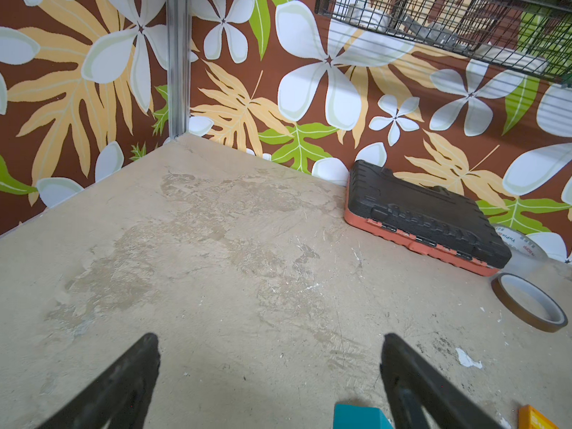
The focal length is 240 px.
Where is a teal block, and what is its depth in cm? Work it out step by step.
Position in the image: (365, 414)
Opposite edges: (334, 416), (385, 416)
Apparent span = 385 - 334 = 51 px
Actual span ~ 4.3 cm
Depth = focal length * actual span / apparent span = 240 * 4.3 / 51 = 20.2 cm
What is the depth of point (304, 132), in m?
0.570
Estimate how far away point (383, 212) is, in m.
0.408
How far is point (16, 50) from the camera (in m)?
0.279
